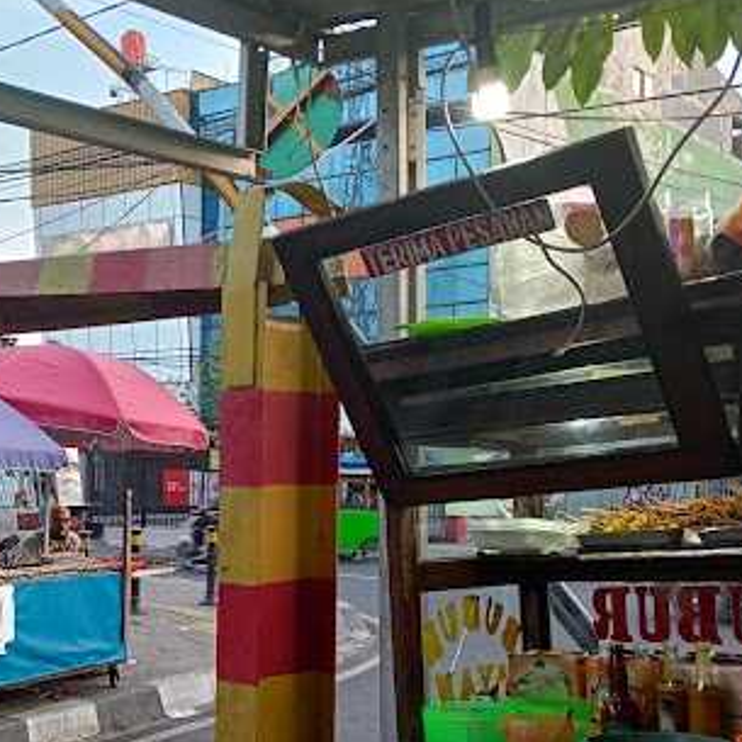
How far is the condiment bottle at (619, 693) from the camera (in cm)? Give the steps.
Edges: (621, 646), (621, 730)
True span ~ 23.2 cm
Span in the image = 730 - 646 = 84 px
Focal length ~ 1270 px
Distance = focal length * true span / span in the image = 1270 * 23.2 / 84 = 350.8 cm
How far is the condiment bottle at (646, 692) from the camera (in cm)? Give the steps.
Edges: (643, 654), (649, 731)
True span ~ 21.4 cm
Span in the image = sqrt((649 - 643)**2 + (731 - 654)**2) = 77 px
Distance = focal length * true span / span in the image = 1270 * 21.4 / 77 = 353.0 cm
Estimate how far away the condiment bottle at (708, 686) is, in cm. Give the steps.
Edges: (705, 646), (705, 736)
True span ~ 24.1 cm
Span in the image = 736 - 646 = 90 px
Distance = focal length * true span / span in the image = 1270 * 24.1 / 90 = 340.1 cm
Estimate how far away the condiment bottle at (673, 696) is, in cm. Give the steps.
Edges: (673, 652), (673, 732)
True span ~ 21.9 cm
Span in the image = 732 - 652 = 80 px
Distance = focal length * true span / span in the image = 1270 * 21.9 / 80 = 347.7 cm
